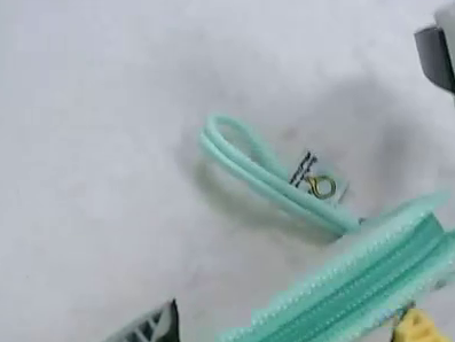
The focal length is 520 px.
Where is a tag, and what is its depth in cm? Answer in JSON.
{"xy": [312, 178], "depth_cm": 27.4}
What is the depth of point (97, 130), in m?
0.288
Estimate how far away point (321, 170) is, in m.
0.275
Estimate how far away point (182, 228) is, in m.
0.270
